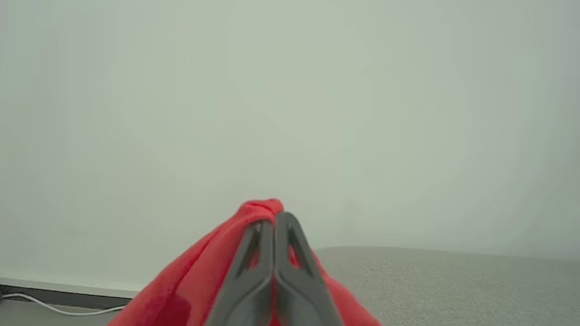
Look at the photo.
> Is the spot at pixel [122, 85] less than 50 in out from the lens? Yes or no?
yes
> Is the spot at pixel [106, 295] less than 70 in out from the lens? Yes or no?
yes
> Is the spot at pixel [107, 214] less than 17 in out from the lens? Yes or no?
no
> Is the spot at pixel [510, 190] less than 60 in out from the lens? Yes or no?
yes
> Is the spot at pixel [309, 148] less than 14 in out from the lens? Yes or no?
no
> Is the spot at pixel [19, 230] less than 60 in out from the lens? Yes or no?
yes
